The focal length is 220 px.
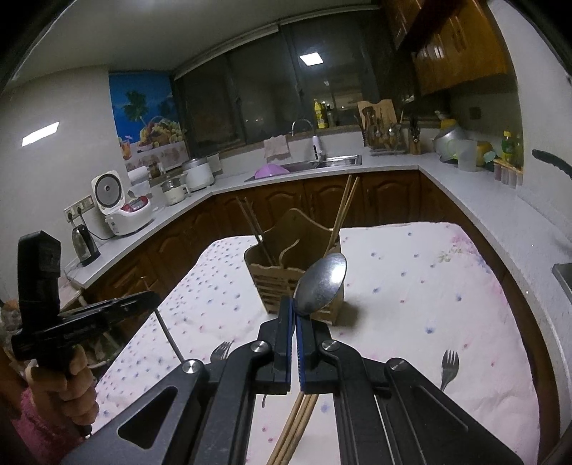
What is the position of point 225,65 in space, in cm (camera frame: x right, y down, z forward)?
(-66.3, -183.7, 161.9)

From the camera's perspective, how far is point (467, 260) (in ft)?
1.236

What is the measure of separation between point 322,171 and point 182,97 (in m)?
1.985

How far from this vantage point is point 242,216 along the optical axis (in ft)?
5.211

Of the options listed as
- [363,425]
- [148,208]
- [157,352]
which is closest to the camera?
[363,425]

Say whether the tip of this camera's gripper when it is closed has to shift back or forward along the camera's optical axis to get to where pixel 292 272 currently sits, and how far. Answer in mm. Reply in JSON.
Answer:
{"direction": "forward", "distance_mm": 202}

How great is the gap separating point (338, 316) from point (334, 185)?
1041 mm

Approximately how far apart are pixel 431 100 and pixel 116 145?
8.477 feet

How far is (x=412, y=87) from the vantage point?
126.3 cm

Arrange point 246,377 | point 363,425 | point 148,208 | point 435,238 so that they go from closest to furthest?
point 363,425
point 246,377
point 435,238
point 148,208

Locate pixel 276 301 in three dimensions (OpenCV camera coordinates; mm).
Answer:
(-26, 101, 389)

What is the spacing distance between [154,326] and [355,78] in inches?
81.89

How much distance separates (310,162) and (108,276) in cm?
157.2

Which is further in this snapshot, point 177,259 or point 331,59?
point 331,59

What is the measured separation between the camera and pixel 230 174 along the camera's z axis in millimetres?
2041

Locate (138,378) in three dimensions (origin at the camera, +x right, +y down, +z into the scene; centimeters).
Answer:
(-29.9, 26.2, 29.6)

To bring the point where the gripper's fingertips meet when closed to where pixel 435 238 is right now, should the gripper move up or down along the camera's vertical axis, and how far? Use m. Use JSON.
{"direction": "up", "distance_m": 0.053}

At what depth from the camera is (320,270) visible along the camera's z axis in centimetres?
11.7

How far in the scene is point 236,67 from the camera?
1.617 meters

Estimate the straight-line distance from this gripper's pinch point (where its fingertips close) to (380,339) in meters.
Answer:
0.251

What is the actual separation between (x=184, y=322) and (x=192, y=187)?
1556 mm

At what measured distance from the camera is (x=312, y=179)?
1295 mm

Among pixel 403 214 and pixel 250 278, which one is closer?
pixel 250 278

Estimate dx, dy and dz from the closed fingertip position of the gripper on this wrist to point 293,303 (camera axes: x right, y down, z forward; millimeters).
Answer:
(1, -5, -14)

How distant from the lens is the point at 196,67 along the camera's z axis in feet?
5.417

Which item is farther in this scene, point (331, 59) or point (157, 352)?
point (331, 59)

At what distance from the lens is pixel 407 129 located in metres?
1.291
